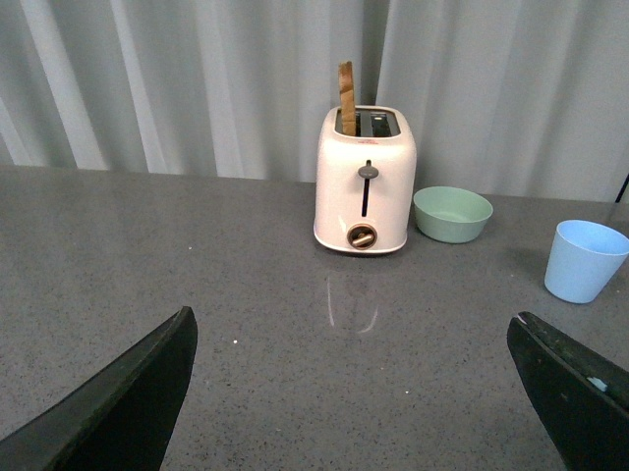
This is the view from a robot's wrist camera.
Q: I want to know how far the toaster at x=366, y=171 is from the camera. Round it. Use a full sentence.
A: Seen from the camera, the toaster at x=366, y=171 lies at a depth of 47 centimetres.
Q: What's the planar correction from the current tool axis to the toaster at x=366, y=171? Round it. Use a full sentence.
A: The alignment correction needed for the toaster at x=366, y=171 in the gripper's own frame is 5 centimetres right and 9 centimetres down.
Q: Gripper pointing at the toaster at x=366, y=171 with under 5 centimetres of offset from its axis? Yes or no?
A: No
